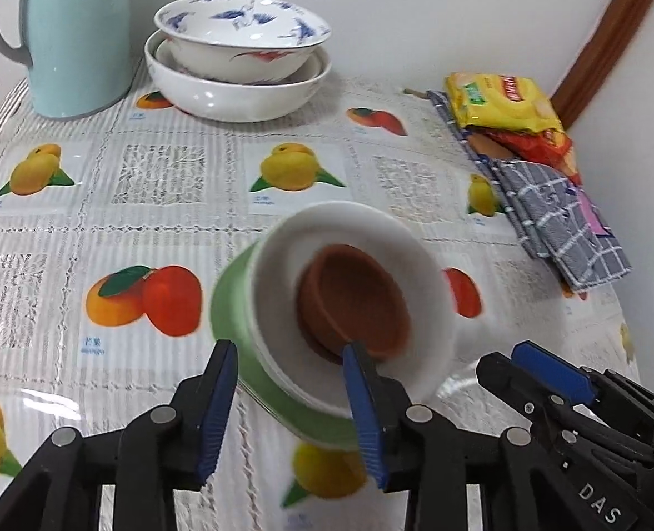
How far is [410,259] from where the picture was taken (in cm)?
21.0

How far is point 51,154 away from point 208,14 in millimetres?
242

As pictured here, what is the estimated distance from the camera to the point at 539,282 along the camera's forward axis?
13.90 inches

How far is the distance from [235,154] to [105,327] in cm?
19.3

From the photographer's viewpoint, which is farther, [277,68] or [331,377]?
[277,68]

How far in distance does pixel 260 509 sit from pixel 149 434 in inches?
5.80

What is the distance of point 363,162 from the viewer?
347 millimetres

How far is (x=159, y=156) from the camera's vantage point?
0.272 meters

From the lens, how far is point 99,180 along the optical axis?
240 mm

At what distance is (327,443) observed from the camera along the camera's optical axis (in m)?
0.167

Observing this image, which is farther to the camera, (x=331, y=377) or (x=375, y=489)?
(x=375, y=489)

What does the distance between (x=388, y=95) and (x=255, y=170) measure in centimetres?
28.5

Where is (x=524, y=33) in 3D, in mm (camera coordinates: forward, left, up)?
(437, -377, 417)

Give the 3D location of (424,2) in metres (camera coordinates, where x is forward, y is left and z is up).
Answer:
(0.382, -0.159, 0.387)

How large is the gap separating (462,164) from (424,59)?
0.208 meters

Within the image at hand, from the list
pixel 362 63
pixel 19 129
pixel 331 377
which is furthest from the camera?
pixel 362 63

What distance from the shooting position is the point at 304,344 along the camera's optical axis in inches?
6.62

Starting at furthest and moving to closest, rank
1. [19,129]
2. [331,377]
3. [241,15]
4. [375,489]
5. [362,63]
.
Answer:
[362,63]
[241,15]
[19,129]
[375,489]
[331,377]

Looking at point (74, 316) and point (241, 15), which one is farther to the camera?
point (241, 15)

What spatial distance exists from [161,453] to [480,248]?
0.357 meters

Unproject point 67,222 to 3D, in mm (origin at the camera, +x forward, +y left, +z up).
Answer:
(212, 204, 34)

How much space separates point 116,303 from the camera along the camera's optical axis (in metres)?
0.199

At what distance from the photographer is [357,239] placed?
0.208 m
